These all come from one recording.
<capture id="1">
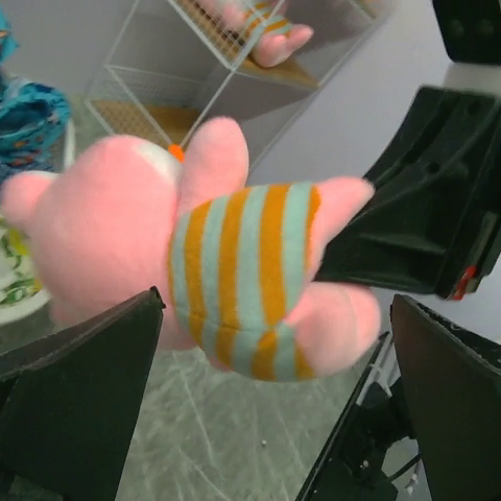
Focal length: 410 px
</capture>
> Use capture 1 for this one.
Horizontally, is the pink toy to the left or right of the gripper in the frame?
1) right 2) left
2) left
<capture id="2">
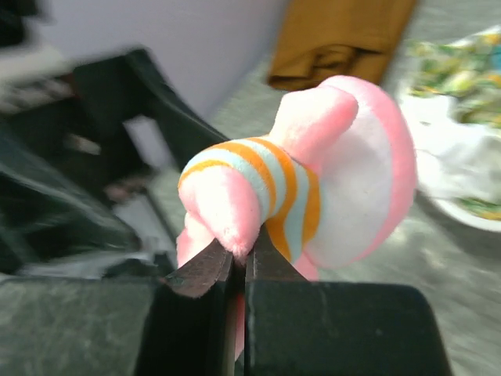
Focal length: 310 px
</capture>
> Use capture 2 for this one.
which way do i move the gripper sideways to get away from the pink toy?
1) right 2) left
2) left
